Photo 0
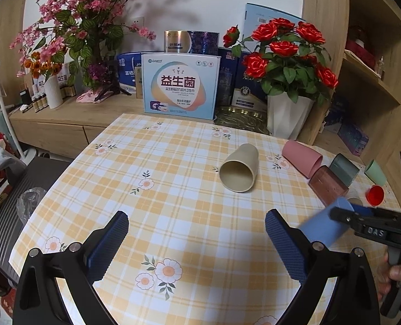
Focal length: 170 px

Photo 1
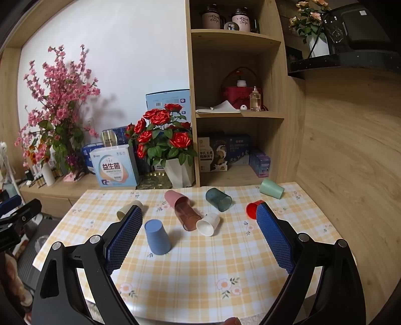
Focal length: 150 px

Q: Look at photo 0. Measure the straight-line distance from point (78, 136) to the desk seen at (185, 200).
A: ~64.2 centimetres
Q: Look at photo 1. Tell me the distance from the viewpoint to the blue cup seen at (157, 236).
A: ~38.5 centimetres
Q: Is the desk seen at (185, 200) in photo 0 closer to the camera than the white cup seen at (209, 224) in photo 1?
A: yep
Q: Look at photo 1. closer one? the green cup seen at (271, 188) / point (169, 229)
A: point (169, 229)
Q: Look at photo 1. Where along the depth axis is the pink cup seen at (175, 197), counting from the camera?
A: ~58.0 centimetres
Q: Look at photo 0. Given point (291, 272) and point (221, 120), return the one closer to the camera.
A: point (291, 272)
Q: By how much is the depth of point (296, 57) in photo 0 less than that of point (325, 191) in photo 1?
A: 15.9 centimetres
